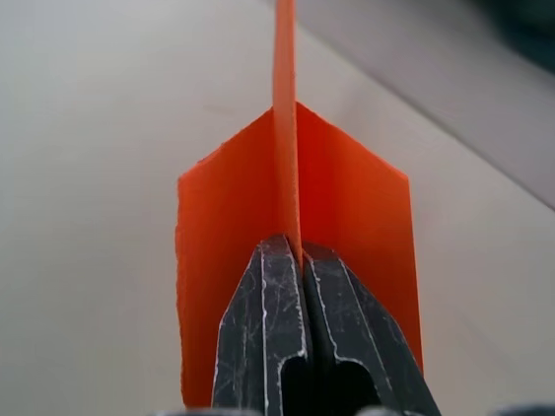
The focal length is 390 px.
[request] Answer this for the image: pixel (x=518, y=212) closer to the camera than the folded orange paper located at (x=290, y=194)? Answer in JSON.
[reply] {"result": false}
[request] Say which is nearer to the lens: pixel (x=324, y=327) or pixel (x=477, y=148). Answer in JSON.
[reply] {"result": "pixel (x=324, y=327)"}
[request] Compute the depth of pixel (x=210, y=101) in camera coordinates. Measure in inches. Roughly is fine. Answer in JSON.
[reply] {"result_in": 7}
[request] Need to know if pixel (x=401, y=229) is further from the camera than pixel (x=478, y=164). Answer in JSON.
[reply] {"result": false}
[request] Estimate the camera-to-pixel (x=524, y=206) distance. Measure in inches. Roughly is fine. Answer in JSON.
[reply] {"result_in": 6}
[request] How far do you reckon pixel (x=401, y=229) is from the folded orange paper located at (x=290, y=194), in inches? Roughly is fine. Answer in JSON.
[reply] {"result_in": 2}
